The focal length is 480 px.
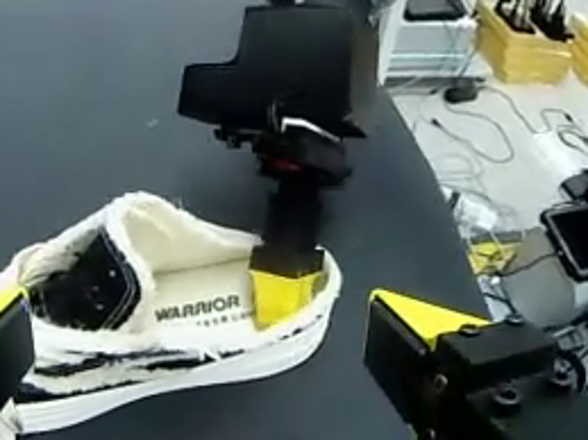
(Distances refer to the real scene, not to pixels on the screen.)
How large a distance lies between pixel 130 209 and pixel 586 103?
255.1 centimetres

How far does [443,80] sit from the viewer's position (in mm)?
1903

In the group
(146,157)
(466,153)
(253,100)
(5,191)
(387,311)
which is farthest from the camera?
(466,153)

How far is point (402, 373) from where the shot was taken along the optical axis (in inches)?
3.96

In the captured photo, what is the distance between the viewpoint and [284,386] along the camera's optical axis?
0.29 metres

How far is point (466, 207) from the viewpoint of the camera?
4.797 ft

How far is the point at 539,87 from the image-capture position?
211.4 centimetres

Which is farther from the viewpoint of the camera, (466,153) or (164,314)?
(466,153)

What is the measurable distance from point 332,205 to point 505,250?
44.86 inches

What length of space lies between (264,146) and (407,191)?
21.9cm

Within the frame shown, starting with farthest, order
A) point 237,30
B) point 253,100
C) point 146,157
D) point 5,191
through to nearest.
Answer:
point 237,30, point 146,157, point 5,191, point 253,100

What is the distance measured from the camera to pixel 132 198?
21.7cm

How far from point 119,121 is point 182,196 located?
0.11 m

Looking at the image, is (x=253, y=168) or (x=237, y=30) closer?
(x=253, y=168)

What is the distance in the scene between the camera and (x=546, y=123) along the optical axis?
1920mm

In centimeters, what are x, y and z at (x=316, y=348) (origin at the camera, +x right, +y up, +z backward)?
(1.7, -8.3, -30.4)

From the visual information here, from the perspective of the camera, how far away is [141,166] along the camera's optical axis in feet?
1.25

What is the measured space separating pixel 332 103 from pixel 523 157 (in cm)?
176.1

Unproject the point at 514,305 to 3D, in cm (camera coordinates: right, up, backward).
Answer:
(56.0, -23.3, -111.8)

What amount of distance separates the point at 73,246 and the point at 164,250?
4.9cm

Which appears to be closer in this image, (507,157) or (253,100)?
(253,100)

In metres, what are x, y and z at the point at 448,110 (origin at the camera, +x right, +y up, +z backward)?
(0.639, 0.419, -1.853)

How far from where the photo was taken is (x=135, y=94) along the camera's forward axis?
441 millimetres
